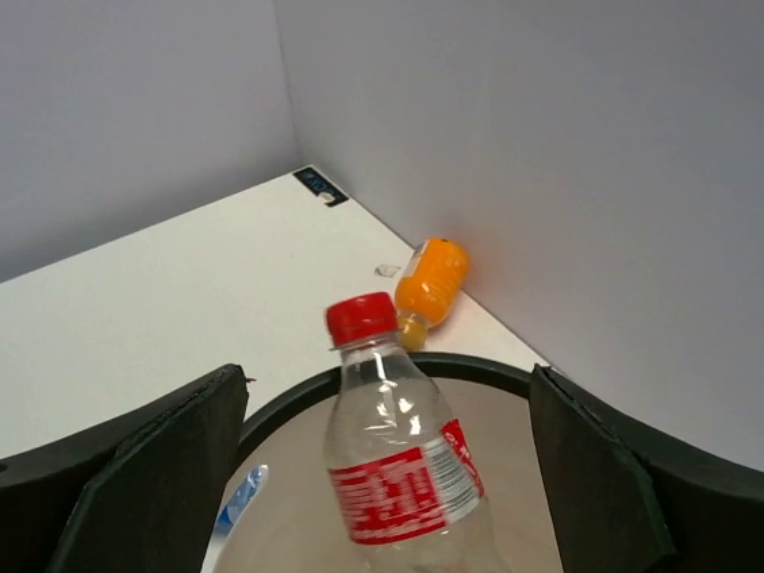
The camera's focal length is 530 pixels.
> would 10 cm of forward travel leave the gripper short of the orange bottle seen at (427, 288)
Yes.
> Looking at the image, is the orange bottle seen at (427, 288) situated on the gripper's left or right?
right
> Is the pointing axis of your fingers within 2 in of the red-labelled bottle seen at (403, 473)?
No.
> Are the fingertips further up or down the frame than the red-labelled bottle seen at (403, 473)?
Up.
